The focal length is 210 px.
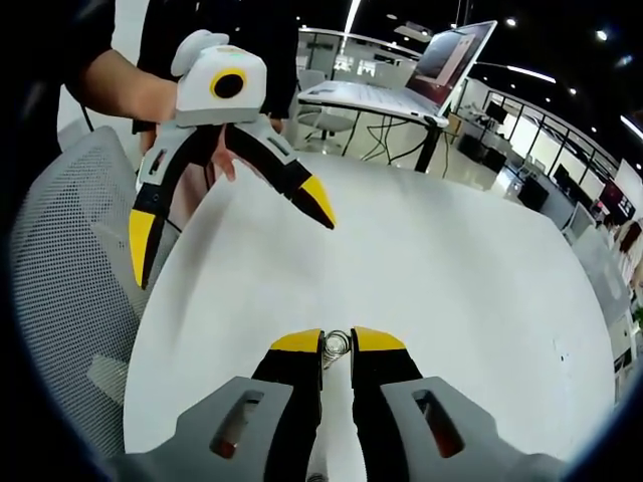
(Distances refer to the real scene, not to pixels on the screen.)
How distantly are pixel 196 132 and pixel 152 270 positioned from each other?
159 millimetres

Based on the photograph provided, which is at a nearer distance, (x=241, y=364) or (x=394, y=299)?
(x=241, y=364)

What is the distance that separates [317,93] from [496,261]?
0.422m

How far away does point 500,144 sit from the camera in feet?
10.878

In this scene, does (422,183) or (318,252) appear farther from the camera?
(422,183)

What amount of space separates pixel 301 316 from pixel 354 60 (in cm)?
533.1

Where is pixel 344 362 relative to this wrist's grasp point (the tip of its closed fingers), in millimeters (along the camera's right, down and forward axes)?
(8, 41, 31)

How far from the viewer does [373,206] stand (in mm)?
324

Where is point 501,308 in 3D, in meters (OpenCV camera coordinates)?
(0.241, 0.099, 0.215)

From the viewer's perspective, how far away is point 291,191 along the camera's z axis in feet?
0.583

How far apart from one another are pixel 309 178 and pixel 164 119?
167mm

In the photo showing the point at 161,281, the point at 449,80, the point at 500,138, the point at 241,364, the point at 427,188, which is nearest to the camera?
the point at 241,364

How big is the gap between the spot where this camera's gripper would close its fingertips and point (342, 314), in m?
0.065

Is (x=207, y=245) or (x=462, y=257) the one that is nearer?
(x=207, y=245)

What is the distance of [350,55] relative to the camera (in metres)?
3.488

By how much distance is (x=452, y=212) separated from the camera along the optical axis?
363 mm

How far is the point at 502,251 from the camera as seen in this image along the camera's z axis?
0.309 metres

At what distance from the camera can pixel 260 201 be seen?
28.9 centimetres

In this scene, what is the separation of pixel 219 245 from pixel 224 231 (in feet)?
0.076

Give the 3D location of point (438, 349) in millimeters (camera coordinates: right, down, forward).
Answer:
(108, 111, 171)

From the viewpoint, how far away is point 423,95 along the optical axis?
1.167ft

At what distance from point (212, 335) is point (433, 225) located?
33.4cm

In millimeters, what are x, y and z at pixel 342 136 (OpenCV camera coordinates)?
(152, -1262, 2411)

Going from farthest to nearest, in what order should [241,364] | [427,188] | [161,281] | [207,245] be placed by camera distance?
1. [427,188]
2. [207,245]
3. [161,281]
4. [241,364]

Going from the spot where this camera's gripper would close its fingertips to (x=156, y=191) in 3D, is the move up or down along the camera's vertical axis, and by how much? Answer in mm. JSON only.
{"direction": "up", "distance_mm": 94}

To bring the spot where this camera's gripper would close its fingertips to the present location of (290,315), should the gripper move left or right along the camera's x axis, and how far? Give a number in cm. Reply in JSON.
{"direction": "left", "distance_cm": 3.9}

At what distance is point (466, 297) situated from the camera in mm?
222
